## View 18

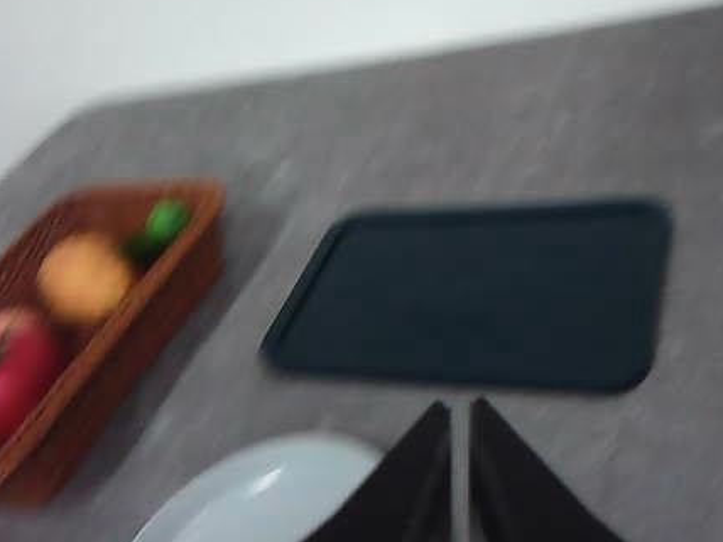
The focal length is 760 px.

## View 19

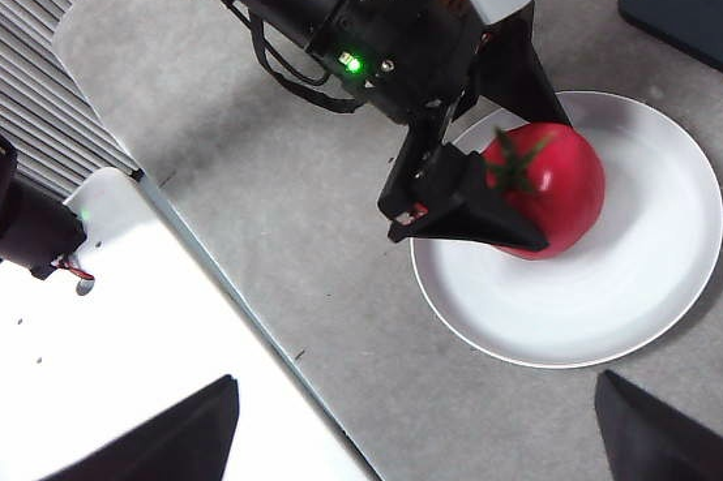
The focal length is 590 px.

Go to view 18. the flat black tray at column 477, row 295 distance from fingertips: 15 inches
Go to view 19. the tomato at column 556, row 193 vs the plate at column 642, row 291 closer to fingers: the tomato
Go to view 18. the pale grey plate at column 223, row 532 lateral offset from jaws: left: 5 inches
